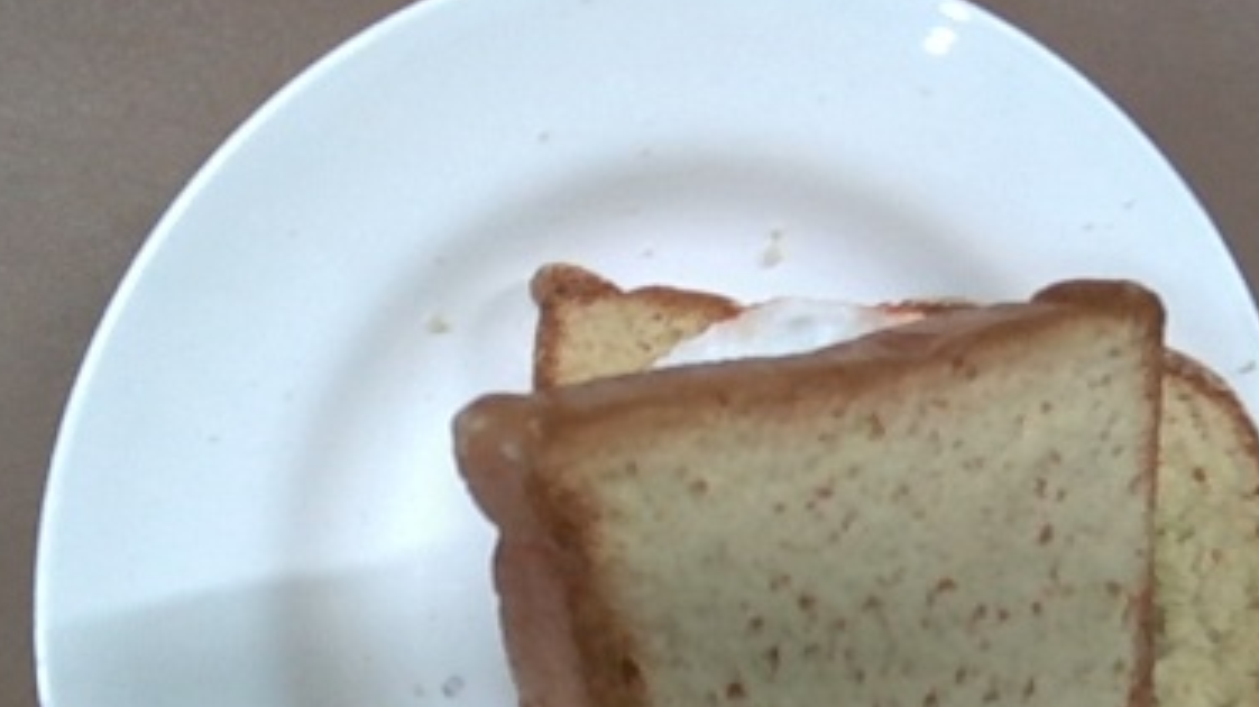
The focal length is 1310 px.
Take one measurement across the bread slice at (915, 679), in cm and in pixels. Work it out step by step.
Real span ~ 9.3 cm
Endpoints: (515, 666), (1148, 687)
Apparent span = sqrt((1148 - 515)**2 + (687 - 666)**2) = 633 px
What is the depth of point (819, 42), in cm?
23.2
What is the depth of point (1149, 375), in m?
0.187
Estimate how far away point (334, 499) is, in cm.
22.4
